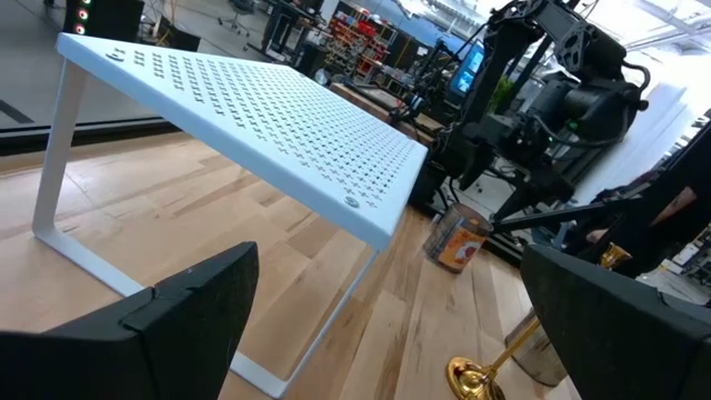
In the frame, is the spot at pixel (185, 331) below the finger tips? yes
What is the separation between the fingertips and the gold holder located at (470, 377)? 11.9 in
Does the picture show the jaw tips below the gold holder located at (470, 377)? no
